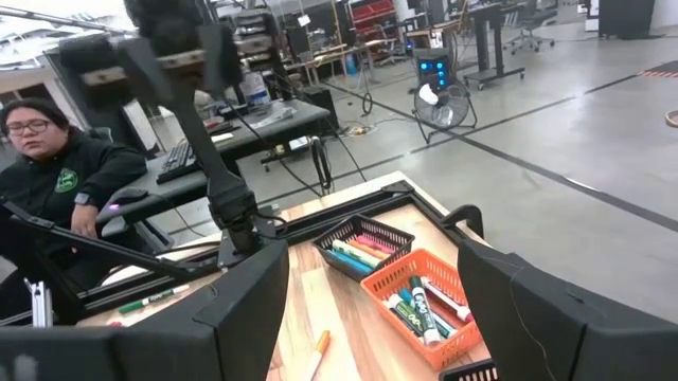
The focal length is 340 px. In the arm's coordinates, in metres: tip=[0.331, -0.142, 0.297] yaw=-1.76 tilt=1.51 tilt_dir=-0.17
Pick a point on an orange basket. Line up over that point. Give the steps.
Orange basket: at (420, 264)
Going straight down, the gripper lands: below the image
Error right in the image ≈ 0.057 m
Error up in the image ≈ 0.333 m
Image right, in the arm's axes = (cos(yaw), sin(yaw)) = (cos(-1.76), sin(-1.76)) = (-0.188, -0.982)
Image up, in the arm's axes = (-sin(yaw), cos(yaw)) = (0.982, -0.188)
Move = error right × image right + error up × image up = 0.057 × (-0.188, -0.982) + 0.333 × (0.982, -0.188) = (0.316, -0.119) m
Target = tip + move = (0.331, -0.142) + (0.316, -0.119) = (0.647, -0.261) m
Length of the move = √(0.316² + (-0.119)²) = 0.338 m
Lined up to begin with (within 0.02 m)? 0.338 ≥ 0.02, so no
